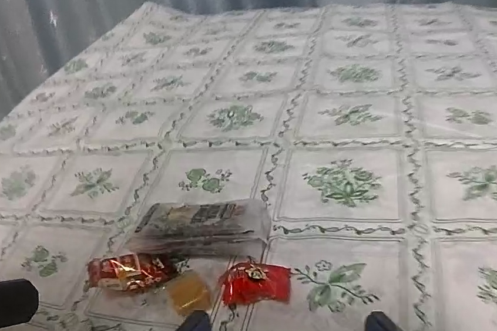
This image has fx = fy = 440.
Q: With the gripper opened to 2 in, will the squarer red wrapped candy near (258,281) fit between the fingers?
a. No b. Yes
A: b
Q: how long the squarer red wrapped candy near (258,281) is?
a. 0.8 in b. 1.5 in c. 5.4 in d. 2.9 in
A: b
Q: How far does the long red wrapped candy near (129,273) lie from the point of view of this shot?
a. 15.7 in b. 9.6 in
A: b
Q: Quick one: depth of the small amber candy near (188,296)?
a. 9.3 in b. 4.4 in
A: a
